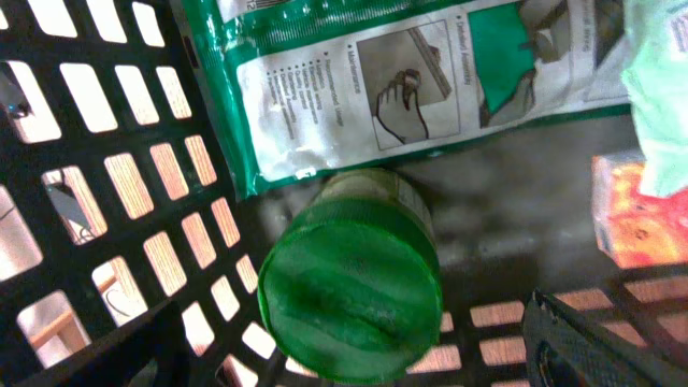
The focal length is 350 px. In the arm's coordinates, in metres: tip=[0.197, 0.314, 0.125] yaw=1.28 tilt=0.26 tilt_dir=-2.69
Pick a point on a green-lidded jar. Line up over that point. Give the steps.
Green-lidded jar: pixel (349, 294)
Spot straight below the gripper: (355, 274)
Gap right in the picture ~ -0.002 m
Gap up in the picture ~ -0.008 m
Picture right, in the arm's axes = (cos(yaw), sin(yaw)) = (cos(1.28), sin(1.28)) = (0.287, 0.958)
Picture up, in the arm's axes = (-sin(yaw), cos(yaw)) = (-0.958, 0.287)
Move = gap right * picture right + gap up * picture up = -0.002 * (0.287, 0.958) + (-0.008) * (-0.958, 0.287) = (0.007, -0.004) m
Target = tip + move = (0.197, 0.314) + (0.007, -0.004) = (0.204, 0.310) m
Distance to move = sqrt(0.007**2 + (-0.004)**2) = 0.008 m
Already lined up (within 0.02 m)? 0.008 < 0.02, so yes
